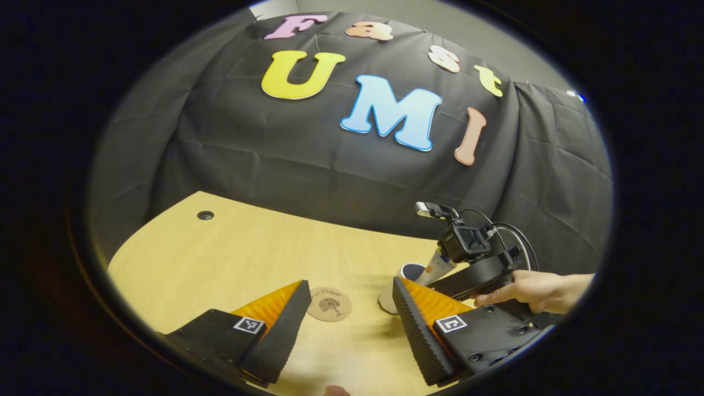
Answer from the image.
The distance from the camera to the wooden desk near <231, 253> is 327 millimeters.
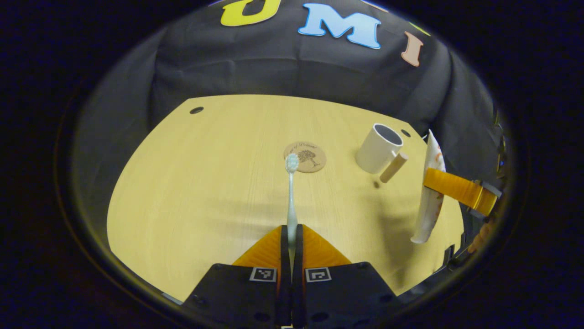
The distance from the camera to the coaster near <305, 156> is 326 millimeters.
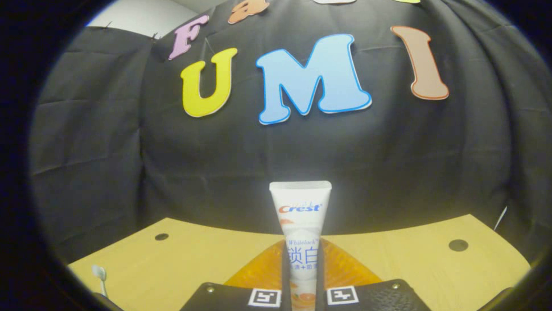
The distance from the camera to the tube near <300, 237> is 124 millimeters.
